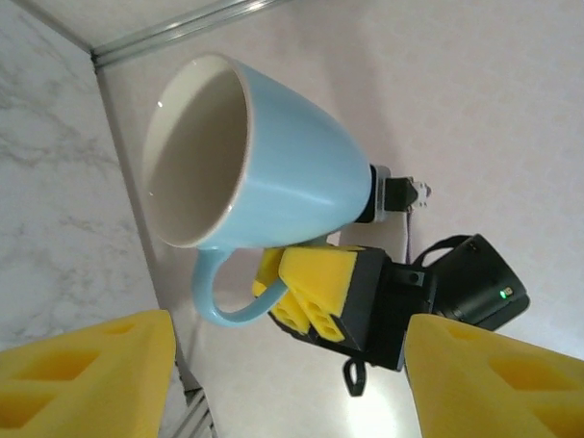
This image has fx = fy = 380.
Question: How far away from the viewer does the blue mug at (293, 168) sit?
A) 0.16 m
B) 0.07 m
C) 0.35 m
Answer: A)

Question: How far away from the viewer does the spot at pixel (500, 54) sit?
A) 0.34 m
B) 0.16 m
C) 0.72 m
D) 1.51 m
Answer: C)

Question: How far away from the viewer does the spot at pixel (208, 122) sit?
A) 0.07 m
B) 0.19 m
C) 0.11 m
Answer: B)

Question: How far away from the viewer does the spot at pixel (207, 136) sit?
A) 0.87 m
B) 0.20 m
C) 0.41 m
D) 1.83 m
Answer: B)

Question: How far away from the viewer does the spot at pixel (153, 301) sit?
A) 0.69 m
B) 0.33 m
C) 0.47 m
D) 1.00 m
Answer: A)

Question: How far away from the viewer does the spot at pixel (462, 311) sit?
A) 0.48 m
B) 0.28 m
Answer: B)

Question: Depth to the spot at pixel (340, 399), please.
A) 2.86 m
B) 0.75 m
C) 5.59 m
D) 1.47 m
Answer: B)

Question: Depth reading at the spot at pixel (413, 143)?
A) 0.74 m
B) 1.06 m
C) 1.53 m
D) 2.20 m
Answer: A)

